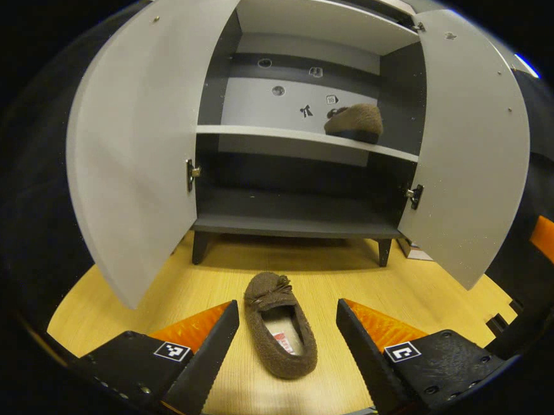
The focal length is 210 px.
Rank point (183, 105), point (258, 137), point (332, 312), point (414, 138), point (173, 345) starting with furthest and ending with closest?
point (258, 137)
point (414, 138)
point (332, 312)
point (183, 105)
point (173, 345)

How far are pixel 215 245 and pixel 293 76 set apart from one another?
600mm

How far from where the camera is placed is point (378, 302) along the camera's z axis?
1.053 feet

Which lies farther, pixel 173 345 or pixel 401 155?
pixel 401 155

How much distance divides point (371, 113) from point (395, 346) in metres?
0.356

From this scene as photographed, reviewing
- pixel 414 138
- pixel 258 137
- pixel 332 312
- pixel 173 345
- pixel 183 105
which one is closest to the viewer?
pixel 173 345

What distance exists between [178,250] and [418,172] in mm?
579

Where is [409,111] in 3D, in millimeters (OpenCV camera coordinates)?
(322, -277, 368)

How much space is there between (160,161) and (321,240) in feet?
1.507

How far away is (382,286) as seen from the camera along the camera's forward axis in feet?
1.206

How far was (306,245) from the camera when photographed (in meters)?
0.513

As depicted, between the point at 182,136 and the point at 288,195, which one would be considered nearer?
the point at 182,136

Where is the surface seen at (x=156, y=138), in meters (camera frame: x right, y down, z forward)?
(-0.138, -0.090, 0.189)

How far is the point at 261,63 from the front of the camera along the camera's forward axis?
47.7 cm

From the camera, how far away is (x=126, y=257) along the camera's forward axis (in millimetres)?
151

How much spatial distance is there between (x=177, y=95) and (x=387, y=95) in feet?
1.897

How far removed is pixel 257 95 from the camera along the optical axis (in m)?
0.527

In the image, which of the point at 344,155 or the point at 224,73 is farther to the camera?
the point at 344,155

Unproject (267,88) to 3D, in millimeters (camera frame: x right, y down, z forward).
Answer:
(-35, -412, 520)

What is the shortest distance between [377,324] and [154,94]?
0.298 m

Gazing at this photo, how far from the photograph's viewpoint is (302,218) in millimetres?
419

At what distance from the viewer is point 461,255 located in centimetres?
21.6

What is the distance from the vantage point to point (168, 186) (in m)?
0.238
